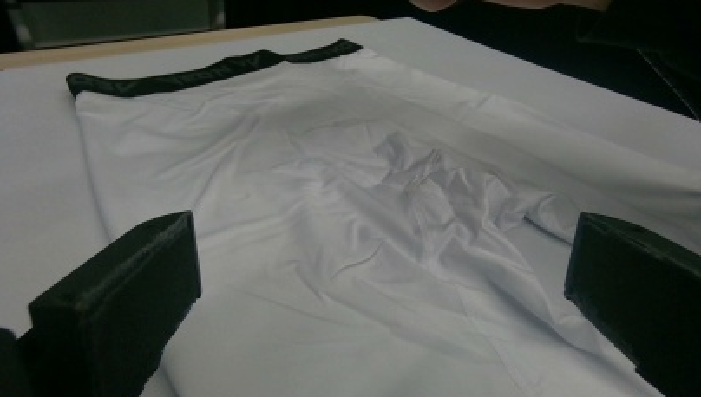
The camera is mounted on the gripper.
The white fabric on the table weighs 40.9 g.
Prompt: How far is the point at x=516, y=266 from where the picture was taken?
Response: 7.9 in

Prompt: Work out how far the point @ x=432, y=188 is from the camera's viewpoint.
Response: 9.9 in

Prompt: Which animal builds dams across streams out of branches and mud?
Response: The beaver

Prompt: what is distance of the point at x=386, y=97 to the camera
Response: 15.2 in

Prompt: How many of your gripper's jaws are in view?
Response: Two

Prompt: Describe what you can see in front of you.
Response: A thin white garment or cloth with a dark band along its far edge lies spread out on a pale tabletop, bunched up in the middle. Two dark gripper jaws reach in from the left and right, and the background is dim. Part of someone's hand seems to show at the top edge.

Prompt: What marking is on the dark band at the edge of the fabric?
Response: Faint lettering

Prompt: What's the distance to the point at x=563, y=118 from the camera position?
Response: 16.5 in

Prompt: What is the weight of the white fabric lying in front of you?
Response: The white fabric weighs 40.9 g.

